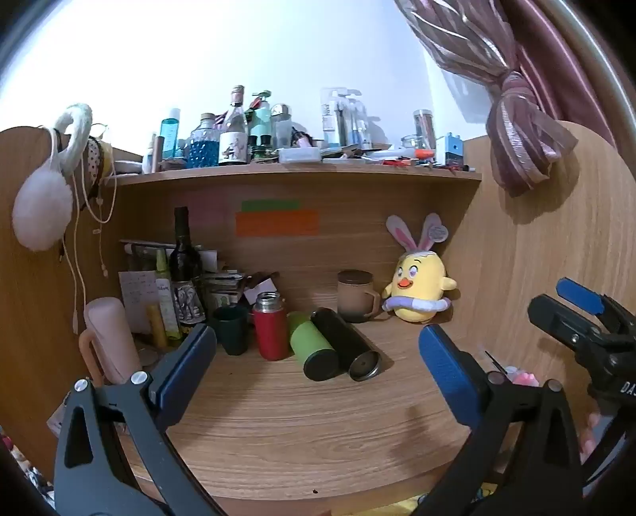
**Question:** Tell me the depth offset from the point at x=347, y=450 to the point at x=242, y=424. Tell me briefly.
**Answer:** by 3.9 centimetres

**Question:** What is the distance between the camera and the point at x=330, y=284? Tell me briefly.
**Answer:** Approximately 65.1 centimetres.

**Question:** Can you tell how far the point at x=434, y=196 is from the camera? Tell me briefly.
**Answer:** That's 60.7 centimetres.

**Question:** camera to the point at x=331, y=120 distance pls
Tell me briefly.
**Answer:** The camera is 51.7 centimetres from the point at x=331, y=120.

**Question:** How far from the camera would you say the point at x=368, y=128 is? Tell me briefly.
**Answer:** Somewhere near 53.9 centimetres.

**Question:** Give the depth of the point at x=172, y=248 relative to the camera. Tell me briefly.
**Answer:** Roughly 42.9 centimetres from the viewpoint.

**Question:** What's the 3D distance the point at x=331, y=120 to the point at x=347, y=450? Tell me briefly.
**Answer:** approx 63.4 centimetres

